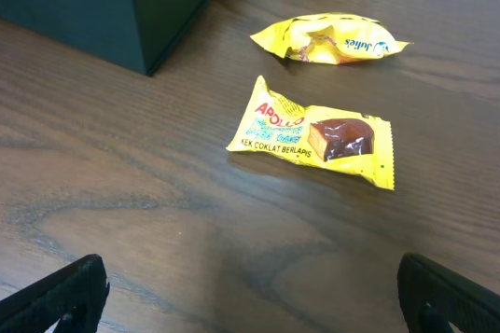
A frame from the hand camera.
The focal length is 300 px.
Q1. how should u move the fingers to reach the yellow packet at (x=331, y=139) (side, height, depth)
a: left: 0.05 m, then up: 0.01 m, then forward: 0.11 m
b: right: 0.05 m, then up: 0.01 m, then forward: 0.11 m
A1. b: right: 0.05 m, then up: 0.01 m, then forward: 0.11 m

